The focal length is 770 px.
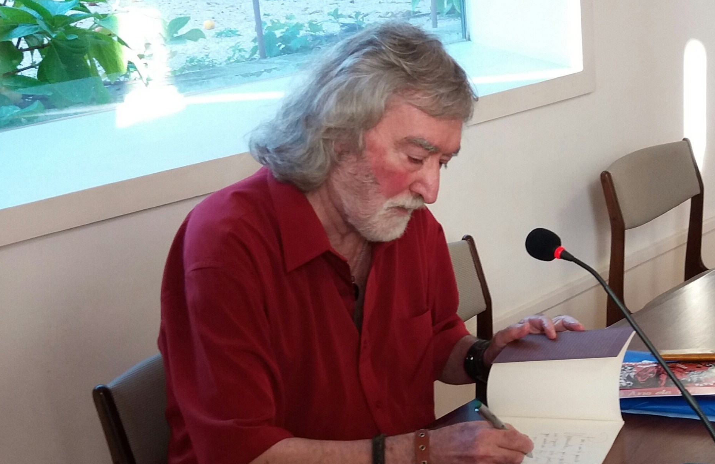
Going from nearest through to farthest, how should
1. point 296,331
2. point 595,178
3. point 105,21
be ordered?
point 296,331, point 105,21, point 595,178

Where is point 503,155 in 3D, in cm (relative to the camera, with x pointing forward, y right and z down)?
(243, 46, -24)

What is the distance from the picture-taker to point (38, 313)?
161 cm

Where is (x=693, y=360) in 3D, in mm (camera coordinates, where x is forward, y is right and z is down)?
(1290, 560, 214)

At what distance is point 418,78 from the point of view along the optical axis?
126 cm

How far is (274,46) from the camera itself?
2.23m

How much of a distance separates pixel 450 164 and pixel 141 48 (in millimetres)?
922

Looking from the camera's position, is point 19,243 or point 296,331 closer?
point 296,331

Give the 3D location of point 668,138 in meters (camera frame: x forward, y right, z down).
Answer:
(2.99, 1.20, -0.36)

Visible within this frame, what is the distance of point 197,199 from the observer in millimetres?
1811

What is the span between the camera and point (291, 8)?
7.33 feet

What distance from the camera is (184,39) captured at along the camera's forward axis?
2.03m

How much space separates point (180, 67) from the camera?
2.04 metres

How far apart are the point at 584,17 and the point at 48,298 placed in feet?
6.19

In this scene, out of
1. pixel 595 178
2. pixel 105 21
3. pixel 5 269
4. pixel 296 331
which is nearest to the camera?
pixel 296 331

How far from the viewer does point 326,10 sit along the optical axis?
2320 mm

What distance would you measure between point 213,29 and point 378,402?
1.19 metres

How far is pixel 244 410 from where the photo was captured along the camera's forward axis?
1.13 meters

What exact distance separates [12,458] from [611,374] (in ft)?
3.97

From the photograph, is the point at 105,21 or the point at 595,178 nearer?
the point at 105,21

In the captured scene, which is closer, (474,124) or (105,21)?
(105,21)

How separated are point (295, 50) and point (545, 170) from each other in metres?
0.92

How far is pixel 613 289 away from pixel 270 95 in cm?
129
